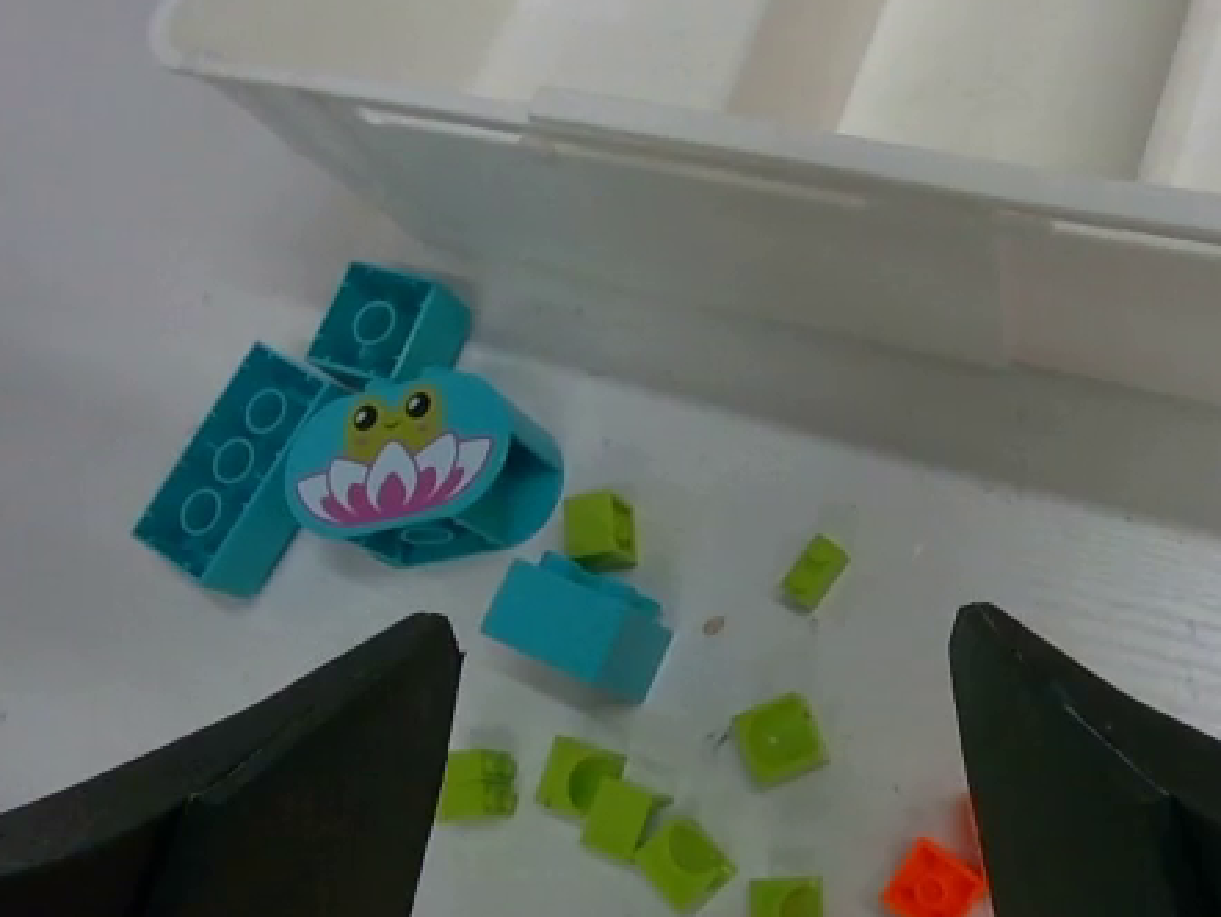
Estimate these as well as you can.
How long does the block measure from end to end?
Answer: 41mm
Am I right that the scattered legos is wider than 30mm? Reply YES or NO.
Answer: NO
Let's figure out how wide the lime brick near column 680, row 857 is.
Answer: 17mm
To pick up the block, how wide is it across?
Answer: 25mm
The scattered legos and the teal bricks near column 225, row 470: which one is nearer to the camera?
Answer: The scattered legos
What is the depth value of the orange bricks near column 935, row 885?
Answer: 219mm
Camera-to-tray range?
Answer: 221mm
